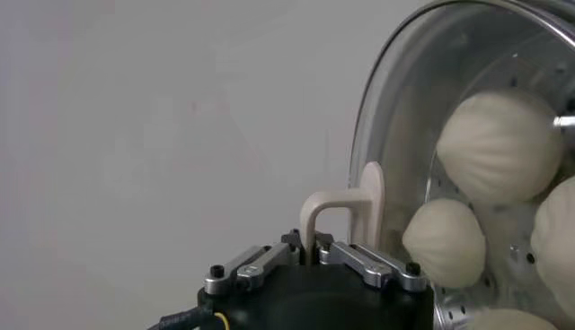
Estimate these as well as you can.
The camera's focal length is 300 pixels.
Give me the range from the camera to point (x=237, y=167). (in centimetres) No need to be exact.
49 cm
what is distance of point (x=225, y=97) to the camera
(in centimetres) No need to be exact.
48 cm
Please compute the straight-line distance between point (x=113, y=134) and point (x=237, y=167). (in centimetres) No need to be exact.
21 cm
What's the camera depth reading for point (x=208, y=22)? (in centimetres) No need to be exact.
47 cm
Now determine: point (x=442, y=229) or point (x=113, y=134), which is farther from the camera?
point (x=113, y=134)
